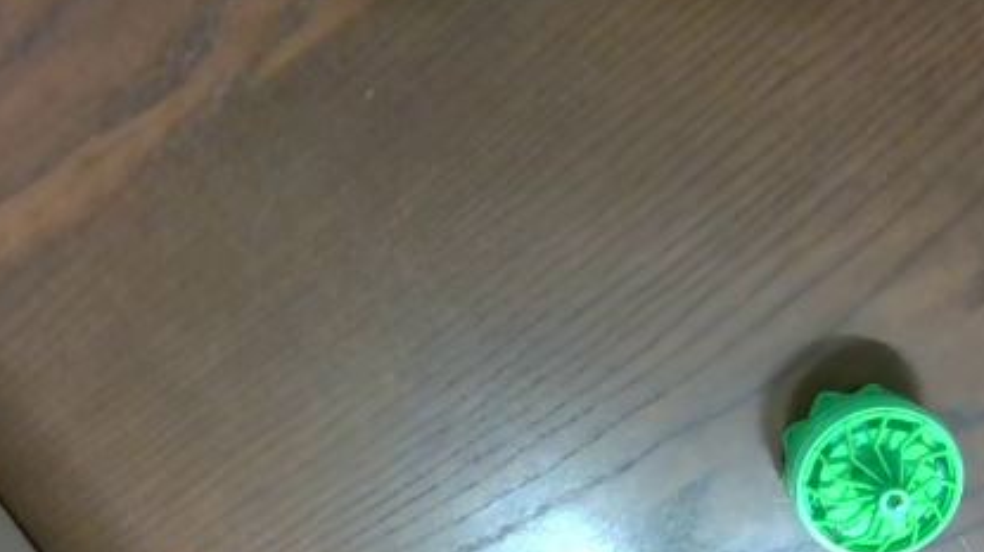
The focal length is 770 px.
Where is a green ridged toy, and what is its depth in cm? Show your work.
Location: (876, 479)
Opposite edges: (783, 473), (963, 473)
Apparent size = 963 − 783 = 180 px
Actual size ≈ 5.3 cm
Distance = focal length × actual size / apparent size = 770 × 5.3 / 180 = 22.7 cm
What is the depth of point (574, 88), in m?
0.23
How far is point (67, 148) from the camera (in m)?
0.23
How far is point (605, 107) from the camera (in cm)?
22.9
